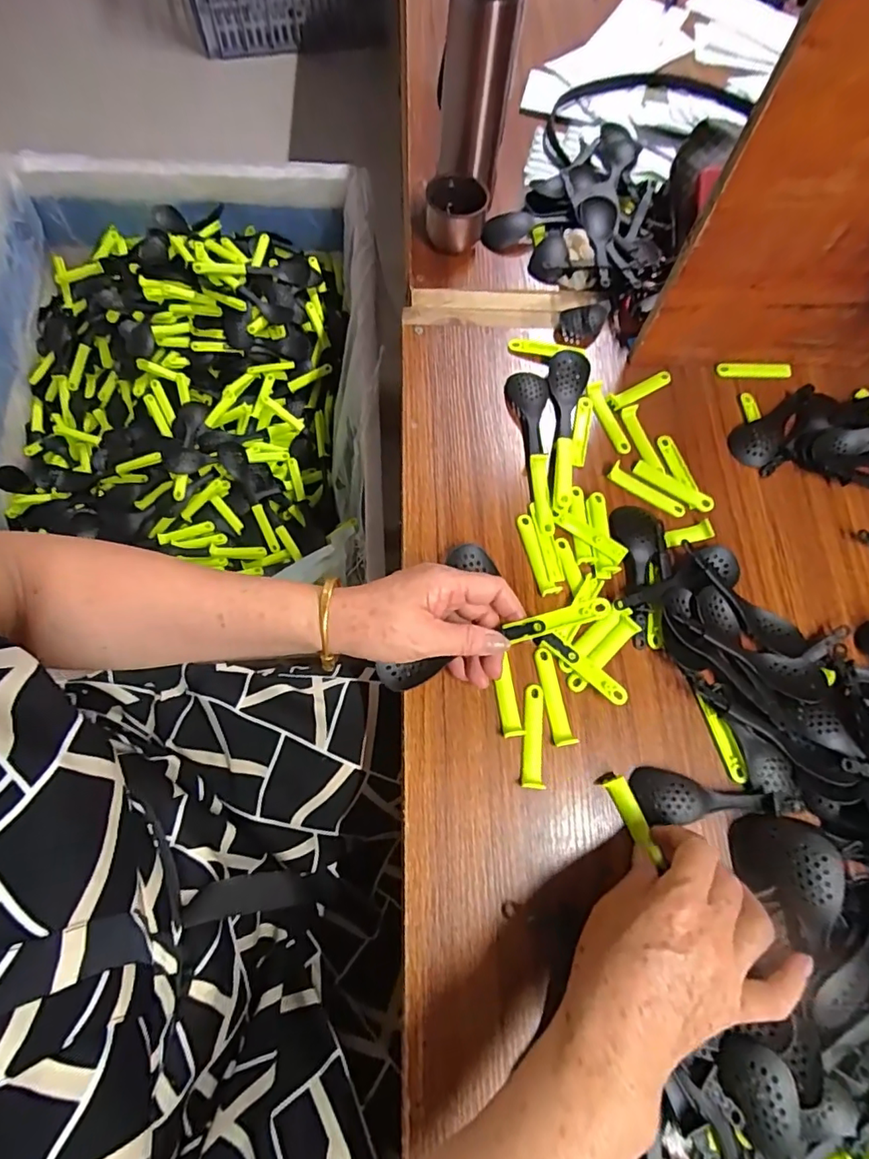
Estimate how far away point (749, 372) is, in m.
0.539
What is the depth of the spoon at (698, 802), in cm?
39.4
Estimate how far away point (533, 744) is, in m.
0.400
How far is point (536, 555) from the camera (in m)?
0.453
